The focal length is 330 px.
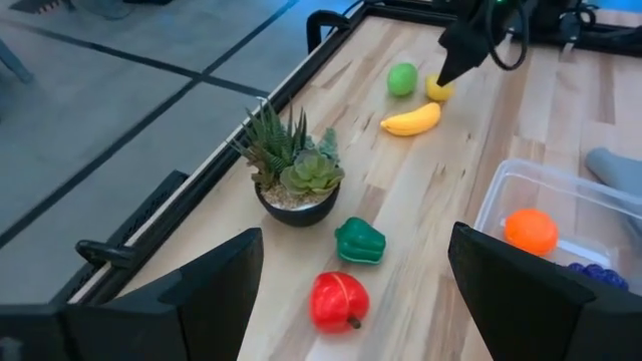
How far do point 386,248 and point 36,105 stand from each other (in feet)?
8.931

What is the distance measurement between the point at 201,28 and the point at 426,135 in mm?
2815

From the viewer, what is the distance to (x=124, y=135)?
1.890m

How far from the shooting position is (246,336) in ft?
1.085

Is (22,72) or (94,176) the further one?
(22,72)

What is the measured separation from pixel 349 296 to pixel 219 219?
0.209 metres

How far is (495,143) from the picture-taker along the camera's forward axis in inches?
18.86

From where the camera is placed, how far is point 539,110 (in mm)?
519

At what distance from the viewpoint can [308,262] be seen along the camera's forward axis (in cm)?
37.8

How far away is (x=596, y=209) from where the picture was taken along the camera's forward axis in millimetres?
398

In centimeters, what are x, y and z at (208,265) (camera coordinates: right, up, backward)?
(-2.7, -1.9, -7.7)

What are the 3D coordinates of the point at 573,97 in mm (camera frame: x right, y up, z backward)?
(414, 143, -534)

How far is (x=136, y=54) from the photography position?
2.512m

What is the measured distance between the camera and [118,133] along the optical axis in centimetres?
190.7

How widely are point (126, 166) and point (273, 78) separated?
104.6 centimetres

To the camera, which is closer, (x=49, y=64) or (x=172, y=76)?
(x=172, y=76)

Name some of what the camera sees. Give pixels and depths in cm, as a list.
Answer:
- red fruit (337, 300): 30.0 cm

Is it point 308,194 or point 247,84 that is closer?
point 308,194
